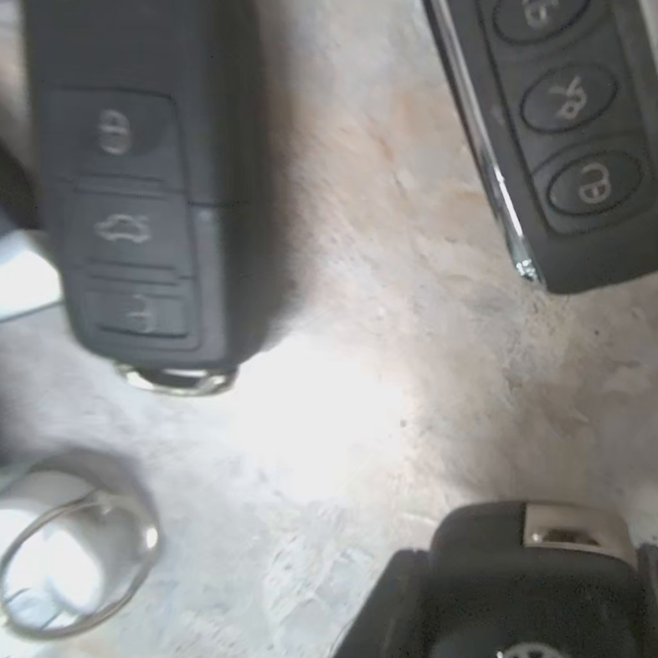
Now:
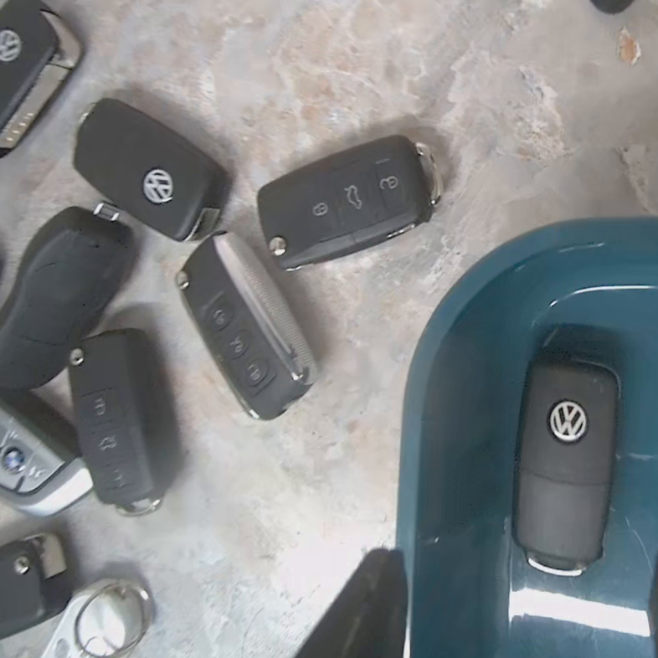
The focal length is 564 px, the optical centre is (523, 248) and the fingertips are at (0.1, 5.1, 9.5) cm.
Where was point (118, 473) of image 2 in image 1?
[144, 303]
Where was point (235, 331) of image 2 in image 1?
[579, 46]
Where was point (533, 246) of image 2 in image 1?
out of view
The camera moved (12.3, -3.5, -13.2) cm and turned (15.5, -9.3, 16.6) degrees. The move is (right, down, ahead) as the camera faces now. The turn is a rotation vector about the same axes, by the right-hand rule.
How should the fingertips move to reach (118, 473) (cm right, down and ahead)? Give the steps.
Match in image 1: (144, 303)
Lens distortion: small
Corrected for the turn = (144, 303) rotated by (-15.5, 9.3, -16.6) degrees = (290, 547)
Parallax in x = 290 - 118 = 172 px
Pixels from centre = 290 - 523 = -233 px
Depth = (focal length · move right - pixels from centre · move ahead) / parallax = (564 · 12.3 - (-233) · (-13.2)) / 172 = (6937.2 - 3075.6) / 172 = 3861.6 / 172 = 22.5 cm
Right of the camera ≈ -16.2 cm
Down from the camera ≈ 8.3 cm
From the fingertips = (right, down, depth) - fingertips = (-16.2, 8.3, 22.5) - (0.1, 5.1, 9.5) = (-16.3, 3.2, 13.0) cm
Would closing now pinch that exact spot? no
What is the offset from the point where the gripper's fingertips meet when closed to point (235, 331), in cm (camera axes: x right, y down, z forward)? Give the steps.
Match in image 1: (579, 46)
Lens distortion: small
Corrected for the turn = (579, 46) rotated by (-15.5, 9.3, -16.6) degrees = (630, 182)
Parallax in x = 630 - 235 = 395 px
Pixels from centre = 630 - 523 = 107 px
Depth = (focal length · move right - pixels from centre · move ahead) / parallax = (564 · 12.3 - 107 · (-13.2)) / 395 = (6937.2 - (-1412.4)) / 395 = 8349.6 / 395 = 21.1 cm
Right of the camera ≈ -10.8 cm
Down from the camera ≈ 2.9 cm
From the fingertips = (right, down, depth) - fingertips = (-10.8, 2.9, 21.1) - (0.1, 5.1, 9.5) = (-10.9, -2.2, 11.6) cm
Would closing now pinch that exact spot? no
